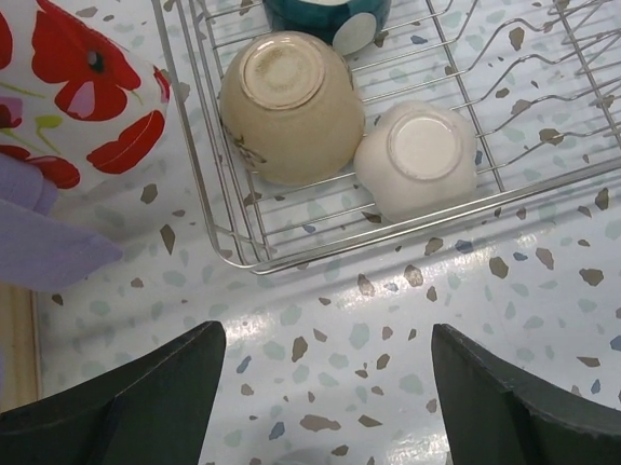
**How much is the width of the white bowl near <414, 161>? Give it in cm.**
About 9.0 centimeters across.

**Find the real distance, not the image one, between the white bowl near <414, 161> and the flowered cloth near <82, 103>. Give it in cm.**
20.0 centimeters

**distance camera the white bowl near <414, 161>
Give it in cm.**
The camera is 29.8 centimeters from the white bowl near <414, 161>.

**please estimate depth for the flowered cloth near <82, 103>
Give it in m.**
It's roughly 0.207 meters from the lens.

